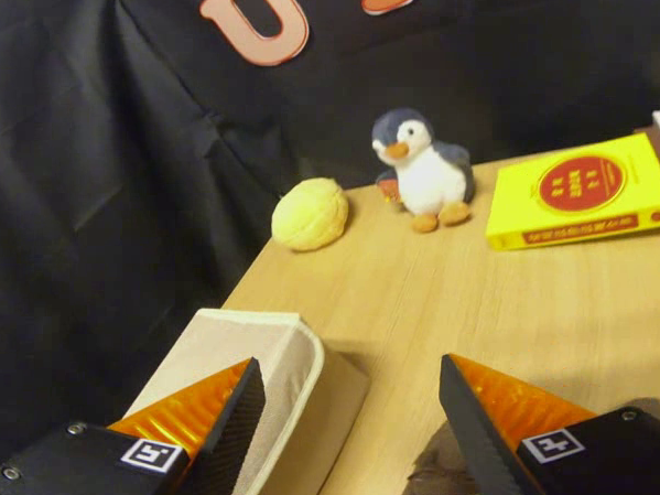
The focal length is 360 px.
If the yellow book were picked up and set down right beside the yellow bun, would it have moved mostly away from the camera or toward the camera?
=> away from the camera
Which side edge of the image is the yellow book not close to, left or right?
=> left
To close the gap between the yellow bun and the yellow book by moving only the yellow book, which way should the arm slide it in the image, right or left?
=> left
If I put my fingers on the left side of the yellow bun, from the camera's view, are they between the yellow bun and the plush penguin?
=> no
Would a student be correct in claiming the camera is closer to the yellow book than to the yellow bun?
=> yes
